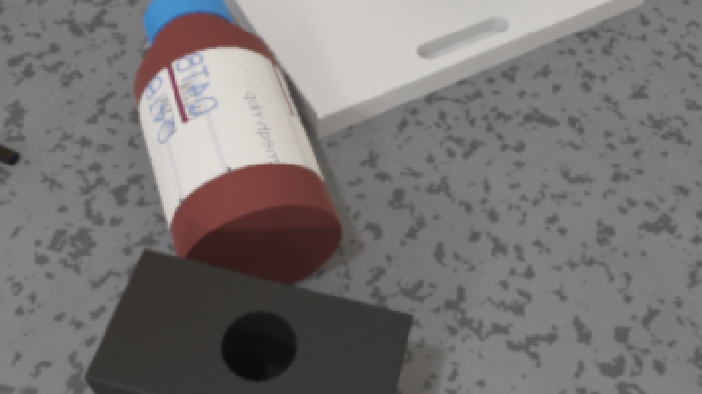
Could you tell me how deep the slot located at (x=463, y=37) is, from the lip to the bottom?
8 mm
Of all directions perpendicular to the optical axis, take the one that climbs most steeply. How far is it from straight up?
55 deg
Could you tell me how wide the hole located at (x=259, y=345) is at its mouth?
17 mm
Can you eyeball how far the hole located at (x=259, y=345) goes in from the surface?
32 mm
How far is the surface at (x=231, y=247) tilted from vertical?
0 deg
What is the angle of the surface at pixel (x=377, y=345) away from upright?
90 deg
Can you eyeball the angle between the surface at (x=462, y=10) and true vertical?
90 deg
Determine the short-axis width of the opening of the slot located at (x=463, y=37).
9 mm
